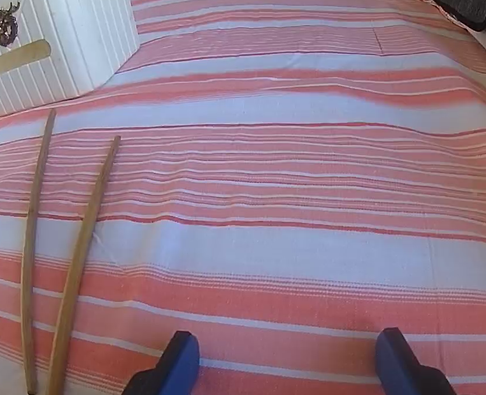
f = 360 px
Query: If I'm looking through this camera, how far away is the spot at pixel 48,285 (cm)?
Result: 15.0
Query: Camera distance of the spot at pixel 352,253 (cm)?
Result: 13.7
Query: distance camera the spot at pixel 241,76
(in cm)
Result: 26.4
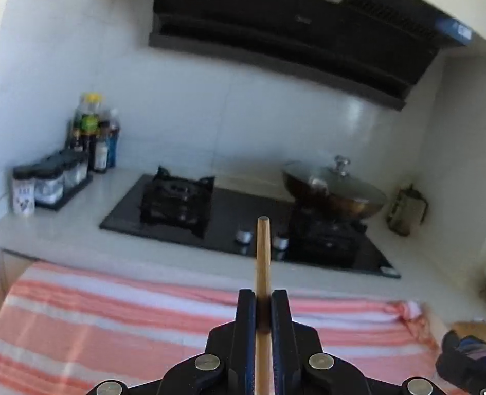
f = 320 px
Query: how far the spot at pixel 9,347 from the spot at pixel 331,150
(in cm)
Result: 109.5
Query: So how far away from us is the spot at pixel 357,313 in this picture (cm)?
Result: 60.0
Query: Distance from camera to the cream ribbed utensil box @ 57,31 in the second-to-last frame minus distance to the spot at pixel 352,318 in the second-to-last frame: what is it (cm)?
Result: 13.6
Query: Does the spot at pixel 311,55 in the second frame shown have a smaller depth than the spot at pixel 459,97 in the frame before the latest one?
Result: no
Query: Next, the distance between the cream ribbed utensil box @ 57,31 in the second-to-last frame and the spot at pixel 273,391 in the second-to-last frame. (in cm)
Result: 30.7
